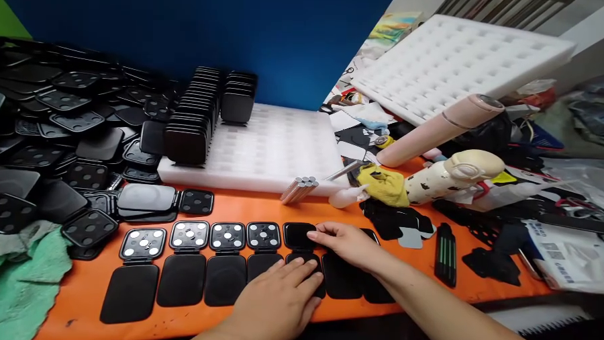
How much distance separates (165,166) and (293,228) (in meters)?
0.27

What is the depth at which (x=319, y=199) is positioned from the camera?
459 mm

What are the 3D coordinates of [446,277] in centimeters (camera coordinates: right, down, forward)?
(24.4, 25.0, 42.2)

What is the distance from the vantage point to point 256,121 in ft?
1.53

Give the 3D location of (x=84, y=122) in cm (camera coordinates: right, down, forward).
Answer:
(-34.7, -10.2, 28.0)

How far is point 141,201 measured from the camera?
0.29 meters

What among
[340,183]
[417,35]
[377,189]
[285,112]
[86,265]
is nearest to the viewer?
[86,265]

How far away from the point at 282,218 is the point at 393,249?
22.5cm

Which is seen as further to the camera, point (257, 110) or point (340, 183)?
point (257, 110)

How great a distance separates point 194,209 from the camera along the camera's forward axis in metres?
0.34

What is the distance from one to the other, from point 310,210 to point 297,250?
0.10 m

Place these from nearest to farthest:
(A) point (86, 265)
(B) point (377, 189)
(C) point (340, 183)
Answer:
(A) point (86, 265) < (C) point (340, 183) < (B) point (377, 189)

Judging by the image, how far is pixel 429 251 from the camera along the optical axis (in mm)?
462

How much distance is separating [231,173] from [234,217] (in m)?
0.10

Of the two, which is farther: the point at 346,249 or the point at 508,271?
the point at 508,271

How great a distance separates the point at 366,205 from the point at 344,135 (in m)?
0.27

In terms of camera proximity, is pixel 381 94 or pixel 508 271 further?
pixel 381 94

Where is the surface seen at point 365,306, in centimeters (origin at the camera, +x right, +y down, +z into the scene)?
(9.4, 28.0, 34.8)

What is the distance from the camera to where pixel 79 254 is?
24.5 cm

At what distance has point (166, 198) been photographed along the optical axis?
31.5 cm

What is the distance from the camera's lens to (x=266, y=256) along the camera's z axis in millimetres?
335

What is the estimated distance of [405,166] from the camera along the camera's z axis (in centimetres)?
63.0

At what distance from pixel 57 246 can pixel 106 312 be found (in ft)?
0.43
